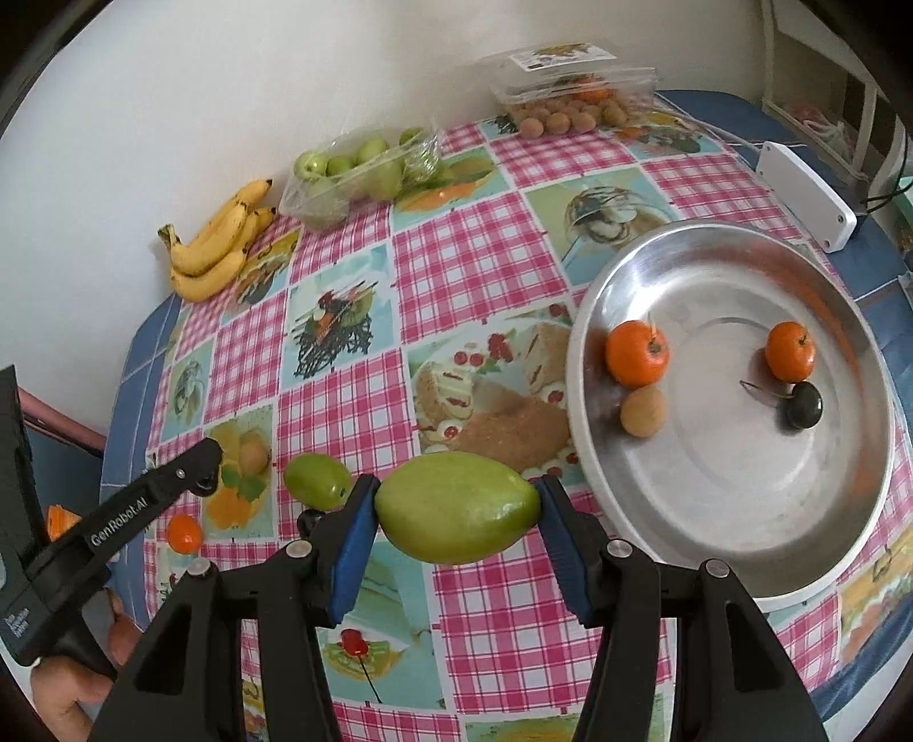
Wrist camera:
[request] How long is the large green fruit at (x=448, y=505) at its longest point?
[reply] 5.1 centimeters.
